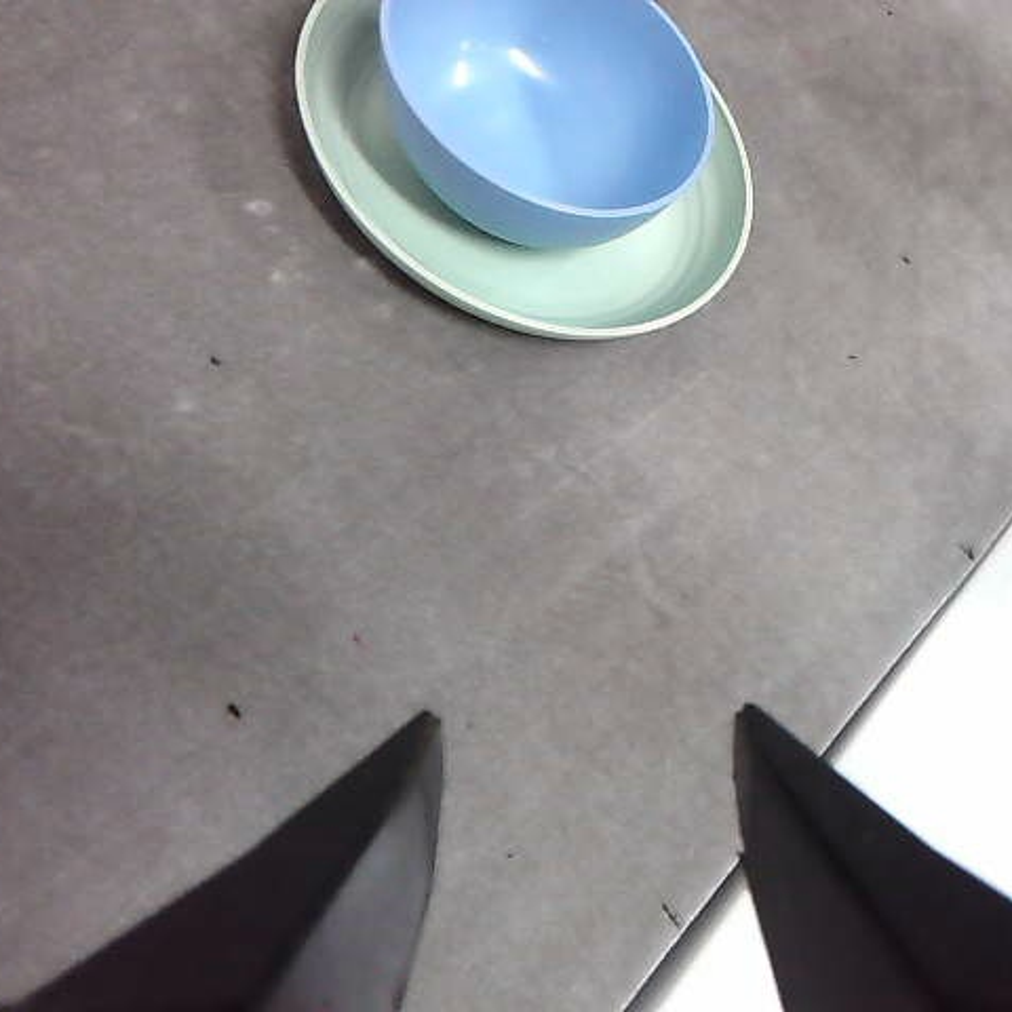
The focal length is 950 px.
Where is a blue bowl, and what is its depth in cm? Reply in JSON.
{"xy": [555, 117], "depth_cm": 43.2}
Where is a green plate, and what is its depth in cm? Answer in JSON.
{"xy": [629, 285], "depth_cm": 41.9}
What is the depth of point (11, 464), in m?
0.297
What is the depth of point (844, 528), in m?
0.418
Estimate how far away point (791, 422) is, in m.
0.429
